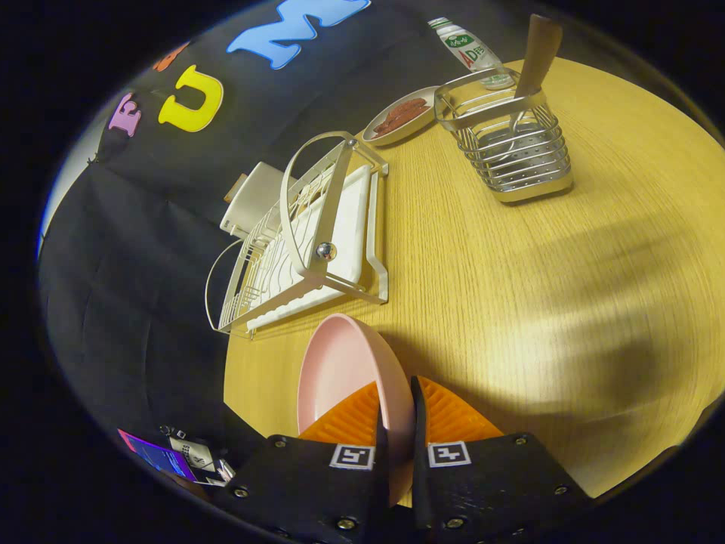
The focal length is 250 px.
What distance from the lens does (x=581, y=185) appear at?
120 mm

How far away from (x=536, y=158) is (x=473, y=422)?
0.186 m

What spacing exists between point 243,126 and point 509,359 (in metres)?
0.885

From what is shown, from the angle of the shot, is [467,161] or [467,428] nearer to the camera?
[467,428]

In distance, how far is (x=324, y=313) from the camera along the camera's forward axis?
0.305 m

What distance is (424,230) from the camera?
9.21 inches

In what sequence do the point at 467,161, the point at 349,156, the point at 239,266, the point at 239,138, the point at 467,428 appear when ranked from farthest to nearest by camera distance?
the point at 239,138
the point at 239,266
the point at 349,156
the point at 467,161
the point at 467,428

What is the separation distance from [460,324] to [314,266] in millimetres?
113

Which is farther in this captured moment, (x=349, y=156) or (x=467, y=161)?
(x=349, y=156)

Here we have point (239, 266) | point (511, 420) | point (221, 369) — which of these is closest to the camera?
point (511, 420)

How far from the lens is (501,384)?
0.112 meters

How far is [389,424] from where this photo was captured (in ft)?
0.267

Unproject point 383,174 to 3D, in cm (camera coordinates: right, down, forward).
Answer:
(2.7, -17.1, 34.9)

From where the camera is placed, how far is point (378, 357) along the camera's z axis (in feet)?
0.391

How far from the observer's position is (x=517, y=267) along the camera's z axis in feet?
0.462

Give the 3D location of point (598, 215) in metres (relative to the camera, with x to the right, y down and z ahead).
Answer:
(0.153, -0.047, 0.103)

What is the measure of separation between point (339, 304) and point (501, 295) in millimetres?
188

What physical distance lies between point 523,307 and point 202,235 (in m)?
1.153

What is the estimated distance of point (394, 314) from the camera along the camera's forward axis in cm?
21.0

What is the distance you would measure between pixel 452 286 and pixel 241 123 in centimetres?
81.8

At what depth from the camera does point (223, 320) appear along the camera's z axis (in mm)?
458

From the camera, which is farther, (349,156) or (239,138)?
(239,138)

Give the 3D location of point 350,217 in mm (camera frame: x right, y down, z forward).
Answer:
(-17, -85, 330)
